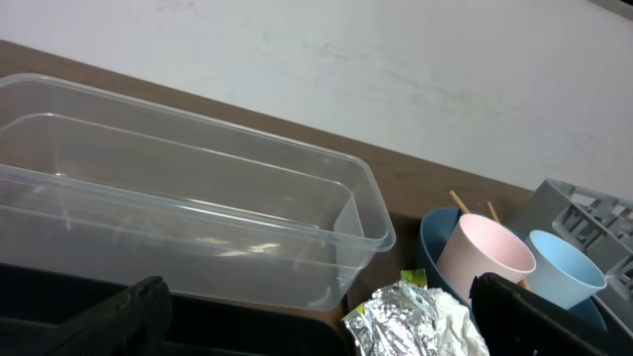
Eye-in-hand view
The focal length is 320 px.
Would a 20 cm advance of the TCP along its approach vector fall short of the paper @ 415,321?
Answer:
No.
Where's the paper @ 415,321 relative to the claw, left or right?
Answer:
right
how much up/down does the arm need to go, in the tool frame, to face the paper @ 415,321 straight on
Measure in centimetres.
Answer:
14.8 down
